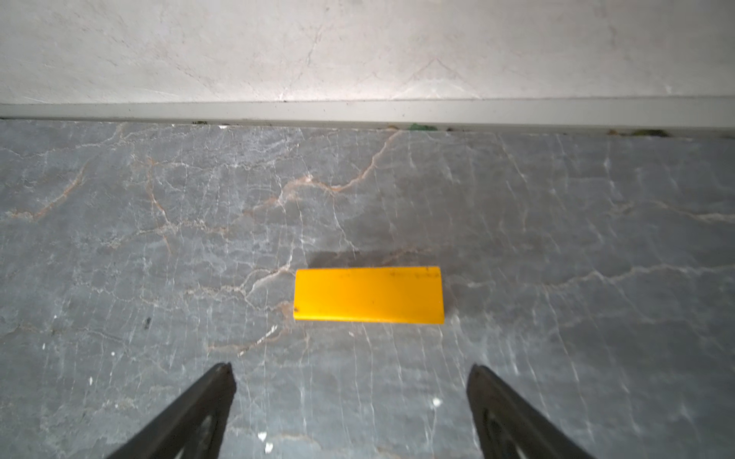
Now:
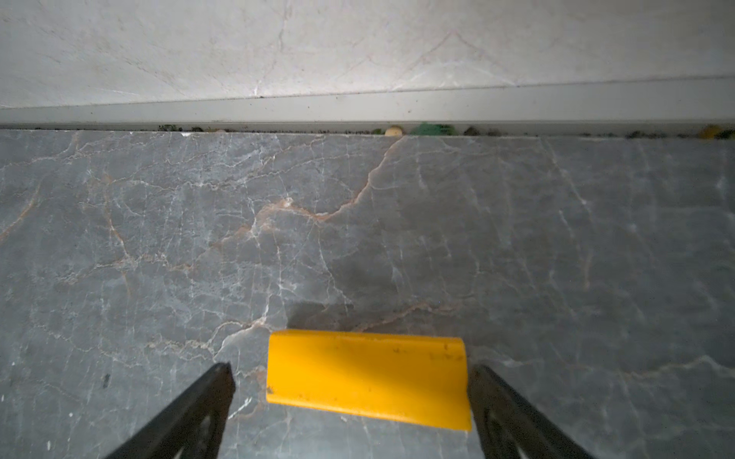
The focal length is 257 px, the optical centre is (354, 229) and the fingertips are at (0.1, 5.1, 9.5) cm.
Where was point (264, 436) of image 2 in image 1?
[287, 353]
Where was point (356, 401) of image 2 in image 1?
[362, 311]
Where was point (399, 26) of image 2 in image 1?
[397, 52]
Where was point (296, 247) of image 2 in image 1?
[315, 211]
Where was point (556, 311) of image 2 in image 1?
[504, 248]
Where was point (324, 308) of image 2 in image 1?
[337, 255]
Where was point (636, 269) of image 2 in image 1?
[554, 218]
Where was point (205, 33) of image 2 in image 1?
[250, 49]
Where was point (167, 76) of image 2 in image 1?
[208, 81]
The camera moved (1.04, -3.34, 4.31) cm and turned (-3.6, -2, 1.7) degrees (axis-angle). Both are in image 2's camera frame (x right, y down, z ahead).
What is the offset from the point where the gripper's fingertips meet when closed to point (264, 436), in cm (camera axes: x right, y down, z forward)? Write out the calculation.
In image 1: (287, 353)
Lens distortion: small
Corrected for the turn = (287, 353) rotated by (3.6, 2, -1.7) degrees = (302, 334)
Disparity in y = 334 - 436 = -102 px
Pixels from centre = 334 - 229 = 105 px
Depth = (focal length * move down - pixels from centre * move ahead) / disparity = (257 * (-3.34) - 105 * 4.31) / (-102) = (-858.38 - 452.55) / (-102) = -1310.93 / (-102) = 12.9 cm
Right of the camera ≈ -4.5 cm
Down from the camera ≈ 9.7 cm
Offset = (right, down, depth) - fingertips = (-4.5, 9.7, 12.9) - (0.1, 5.1, 9.5) = (-4.6, 4.6, 3.4) cm
Between the fingers? no
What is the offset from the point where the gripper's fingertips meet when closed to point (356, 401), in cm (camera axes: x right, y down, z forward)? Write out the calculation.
In image 1: (362, 311)
Lens distortion: small
Corrected for the turn = (362, 311) rotated by (3.6, 2, -1.7) degrees = (373, 293)
Disparity in y = 293 - 401 = -108 px
Pixels from centre = 293 - 229 = 64 px
Depth = (focal length * move down - pixels from centre * move ahead) / disparity = (257 * (-3.34) - 64 * 4.31) / (-108) = (-858.38 - 275.84) / (-108) = -1134.22 / (-108) = 10.5 cm
Right of the camera ≈ 0.1 cm
Down from the camera ≈ 6.6 cm
Offset = (right, down, depth) - fingertips = (0.1, 6.6, 10.5) - (0.1, 5.1, 9.5) = (0.0, 1.5, 1.0) cm
Between the fingers? maybe
